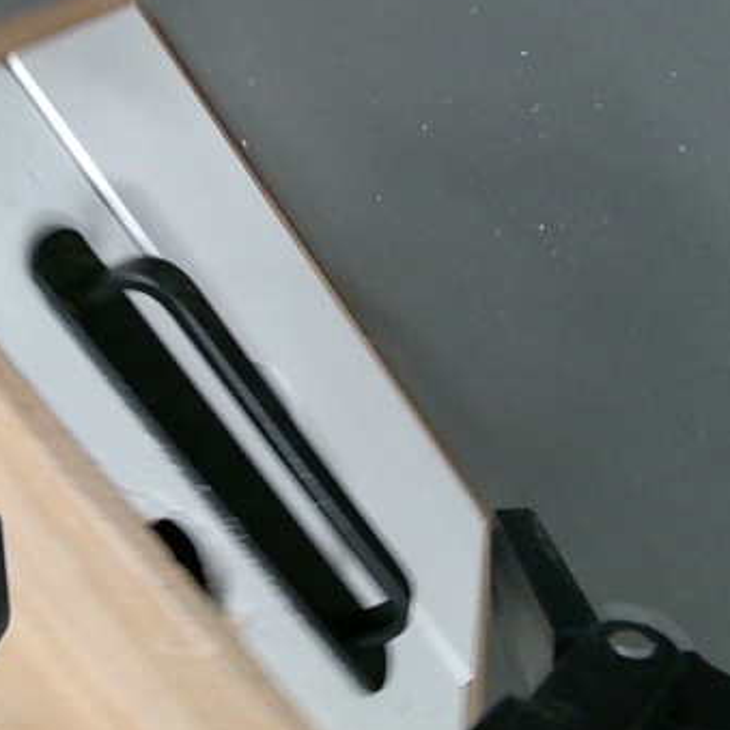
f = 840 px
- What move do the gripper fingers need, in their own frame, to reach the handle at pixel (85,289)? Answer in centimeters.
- Roughly 5.7 cm to the left, 4.2 cm up and 9.7 cm forward.
